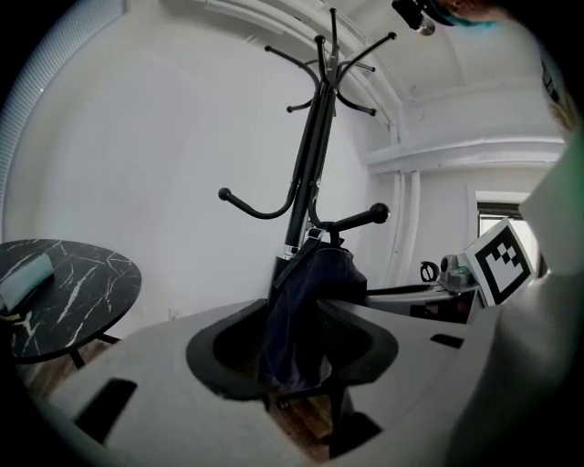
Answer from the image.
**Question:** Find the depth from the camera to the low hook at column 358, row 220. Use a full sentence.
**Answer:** The camera depth at the low hook at column 358, row 220 is 14.5 centimeters.

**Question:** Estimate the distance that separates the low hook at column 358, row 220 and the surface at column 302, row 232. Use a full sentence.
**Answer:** The vector from the low hook at column 358, row 220 to the surface at column 302, row 232 has a length of 10.2 centimeters.

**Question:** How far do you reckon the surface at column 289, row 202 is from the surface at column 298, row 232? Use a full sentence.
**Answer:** The distance separating the surface at column 289, row 202 and the surface at column 298, row 232 is roughly 5.1 centimeters.

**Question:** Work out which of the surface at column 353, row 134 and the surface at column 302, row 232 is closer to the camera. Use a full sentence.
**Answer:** Of the two, the surface at column 353, row 134 and the surface at column 302, row 232, the one nearest the camera is the surface at column 302, row 232.

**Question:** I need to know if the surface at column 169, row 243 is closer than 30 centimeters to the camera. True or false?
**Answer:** false

